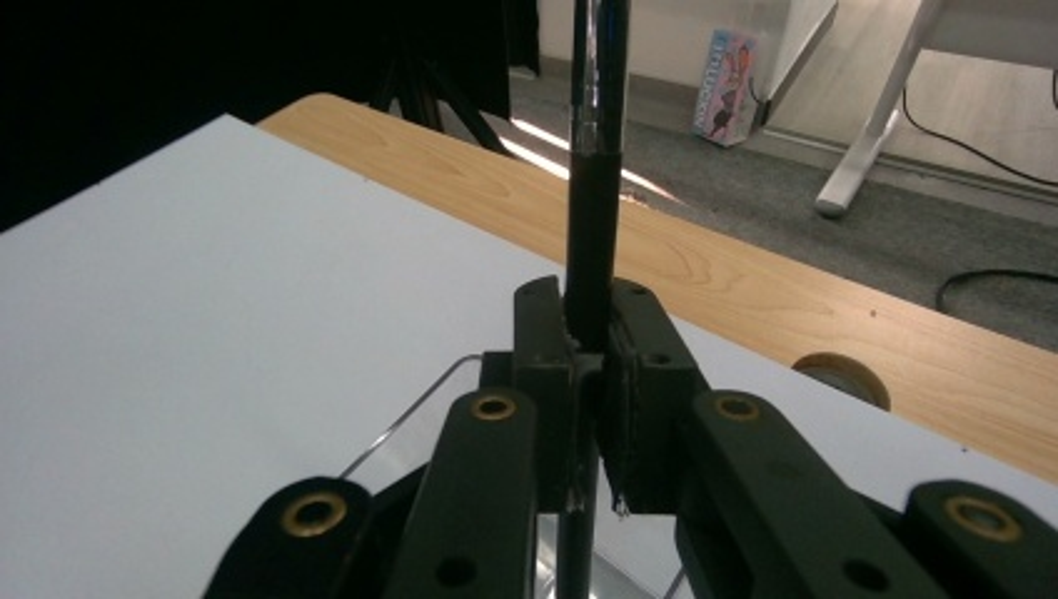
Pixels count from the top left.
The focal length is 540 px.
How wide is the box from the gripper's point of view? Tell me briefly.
To fit around the box, the fingers should spread 0.13 metres.
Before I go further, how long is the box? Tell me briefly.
The object referred to as the box is roughly 0.28 metres long.
